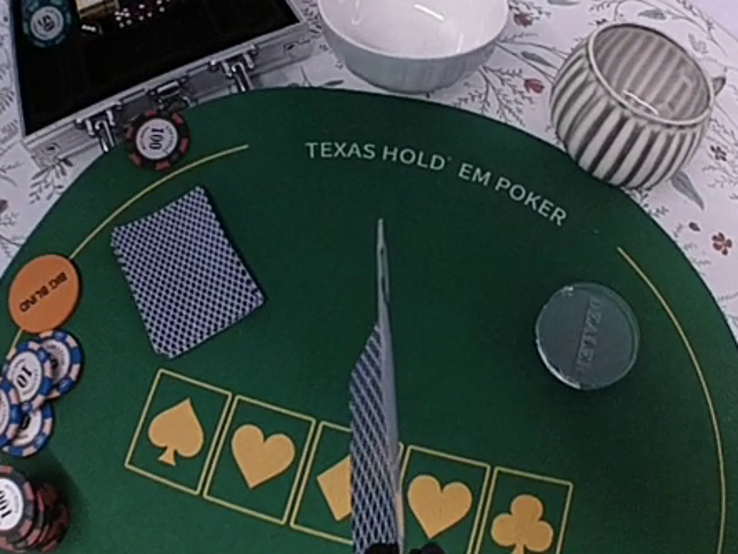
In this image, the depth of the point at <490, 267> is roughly 31.3cm.
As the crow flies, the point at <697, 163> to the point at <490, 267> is 18.7cm.
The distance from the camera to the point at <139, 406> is 27.5cm.
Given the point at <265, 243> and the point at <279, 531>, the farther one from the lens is the point at <265, 243>.
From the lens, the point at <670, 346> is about 29.6cm away.
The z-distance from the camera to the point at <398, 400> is 28.2cm.
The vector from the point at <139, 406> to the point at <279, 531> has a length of 9.6cm.
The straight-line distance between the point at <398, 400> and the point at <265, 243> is 11.4cm.
